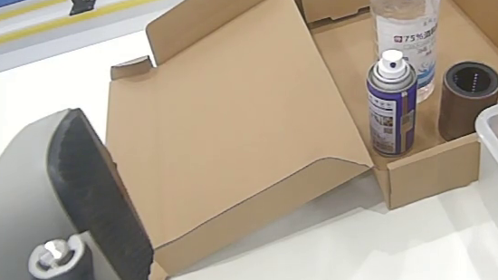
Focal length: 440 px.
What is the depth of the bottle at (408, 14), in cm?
40.6
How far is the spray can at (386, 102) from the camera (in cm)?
38.5
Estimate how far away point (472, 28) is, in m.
0.547
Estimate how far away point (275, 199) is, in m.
0.344
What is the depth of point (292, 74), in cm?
45.4
